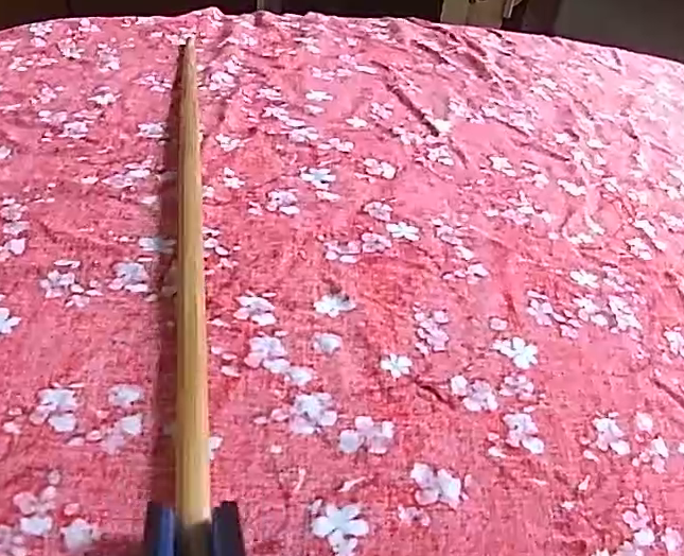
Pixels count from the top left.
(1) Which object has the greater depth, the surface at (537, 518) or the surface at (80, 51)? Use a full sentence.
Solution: In this photo, of the surface at (537, 518) and the surface at (80, 51), the more distant one is the surface at (80, 51).
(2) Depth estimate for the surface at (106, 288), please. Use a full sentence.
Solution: The surface at (106, 288) lies at roughly 16.6 cm from the camera.
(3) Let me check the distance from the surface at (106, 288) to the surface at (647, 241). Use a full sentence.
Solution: The 3D distance between the surface at (106, 288) and the surface at (647, 241) comes to 20.4 cm.
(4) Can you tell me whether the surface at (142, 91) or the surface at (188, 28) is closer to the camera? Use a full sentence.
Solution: Measured from the camera, the closer of the surface at (142, 91) and the surface at (188, 28) is the surface at (142, 91).
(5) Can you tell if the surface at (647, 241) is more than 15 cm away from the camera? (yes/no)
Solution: Yes
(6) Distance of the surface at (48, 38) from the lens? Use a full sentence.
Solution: The camera's distance to the surface at (48, 38) comes out to 28.1 cm.
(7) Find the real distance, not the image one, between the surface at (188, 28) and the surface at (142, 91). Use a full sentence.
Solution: The real-world distance between the surface at (188, 28) and the surface at (142, 91) is approximately 7.5 cm.
